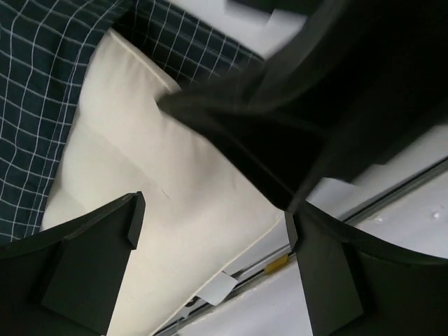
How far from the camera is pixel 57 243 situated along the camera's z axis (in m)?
0.082

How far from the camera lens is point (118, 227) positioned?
0.404 feet

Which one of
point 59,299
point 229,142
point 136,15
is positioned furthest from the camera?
point 136,15

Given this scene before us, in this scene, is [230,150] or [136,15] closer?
[230,150]

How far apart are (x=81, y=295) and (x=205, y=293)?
300 millimetres

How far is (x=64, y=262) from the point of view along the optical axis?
8.2 cm

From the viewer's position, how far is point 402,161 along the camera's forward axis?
31.8cm

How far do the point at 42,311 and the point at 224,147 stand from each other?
0.091 meters

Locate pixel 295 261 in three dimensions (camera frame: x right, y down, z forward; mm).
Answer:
(91, 116, 351)

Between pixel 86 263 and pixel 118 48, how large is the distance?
0.715 ft

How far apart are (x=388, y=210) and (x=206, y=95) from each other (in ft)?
1.013

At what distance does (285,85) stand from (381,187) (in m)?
0.299

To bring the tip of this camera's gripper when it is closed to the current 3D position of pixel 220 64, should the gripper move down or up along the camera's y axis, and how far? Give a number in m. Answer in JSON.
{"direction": "up", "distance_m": 0.131}

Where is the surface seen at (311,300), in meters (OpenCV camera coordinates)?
(0.036, 0.054, 0.113)

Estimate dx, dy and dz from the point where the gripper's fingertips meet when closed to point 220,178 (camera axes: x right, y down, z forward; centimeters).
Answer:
(0.3, -0.9, 10.4)

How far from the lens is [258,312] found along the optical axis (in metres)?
0.370

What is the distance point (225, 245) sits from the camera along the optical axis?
0.876ft

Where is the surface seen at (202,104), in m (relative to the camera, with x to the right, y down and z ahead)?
(-0.009, -0.028, 0.115)

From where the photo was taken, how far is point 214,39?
29.2cm

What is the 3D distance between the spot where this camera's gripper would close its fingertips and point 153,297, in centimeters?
19.3

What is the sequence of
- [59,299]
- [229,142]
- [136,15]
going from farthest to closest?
[136,15] > [229,142] > [59,299]

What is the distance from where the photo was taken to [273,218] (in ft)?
0.873

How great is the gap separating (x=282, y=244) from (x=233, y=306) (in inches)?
4.33

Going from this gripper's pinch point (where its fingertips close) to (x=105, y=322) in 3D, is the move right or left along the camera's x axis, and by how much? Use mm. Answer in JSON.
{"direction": "left", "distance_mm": 42}

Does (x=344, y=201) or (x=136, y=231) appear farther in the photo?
(x=344, y=201)

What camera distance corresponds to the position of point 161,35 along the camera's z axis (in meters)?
0.286

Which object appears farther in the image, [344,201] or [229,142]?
[344,201]
